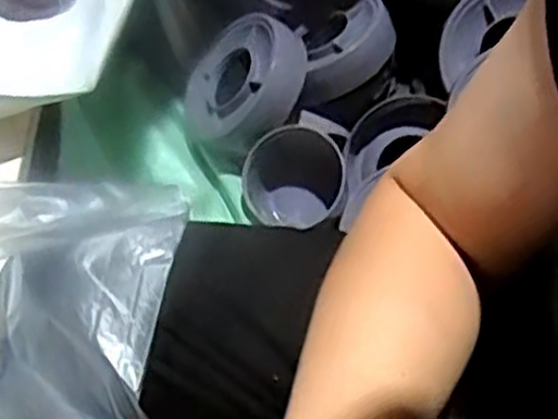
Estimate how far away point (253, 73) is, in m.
0.837
